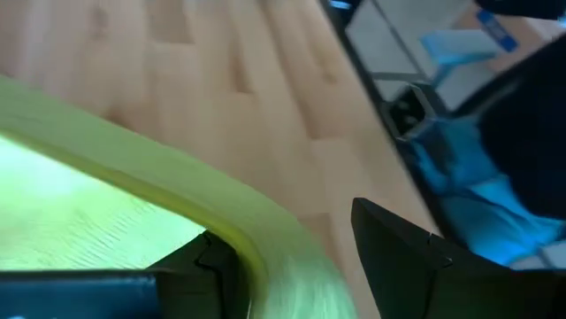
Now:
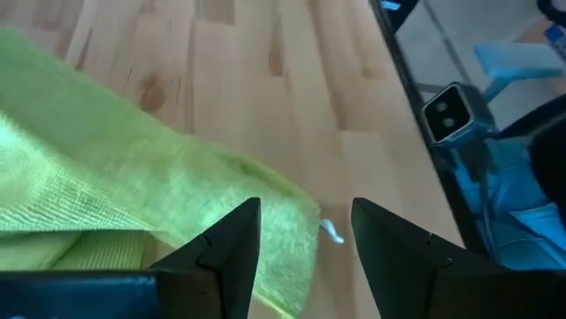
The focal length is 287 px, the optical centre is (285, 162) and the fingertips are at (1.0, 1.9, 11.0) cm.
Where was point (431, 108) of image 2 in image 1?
[393, 107]
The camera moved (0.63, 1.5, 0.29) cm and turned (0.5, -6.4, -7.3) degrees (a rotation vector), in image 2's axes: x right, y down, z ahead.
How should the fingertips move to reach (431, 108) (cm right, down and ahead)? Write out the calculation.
In image 1: (393, 107)
Lens distortion: small
Without the rotation = (393, 107) rotated by (-0.5, 6.4, 7.3) degrees = (438, 124)
Shift in y = 124 - 108 = 16 px
Pixels from centre = 124 - 162 = -38 px
Depth = (focal length * move down - pixels from centre * move ahead) / shift = (287 * 1.5 - (-38) * 0.29) / 16 = (430.5 - (-11.02)) / 16 = 441.52 / 16 = 27.6 cm
Right of the camera = (x - centre x) * depth / focal length = (431 - 285) * 27.6 / 287 = 14.0 cm
Down from the camera = (y - centre y) * depth / focal length = (108 - 162) * 27.6 / 287 = -5.2 cm
From the fingertips = (right, down, depth) - fingertips = (14.0, -5.2, 27.6) - (1.0, 1.9, 11.0) = (13.0, -7.1, 16.6) cm
Between the fingers? no
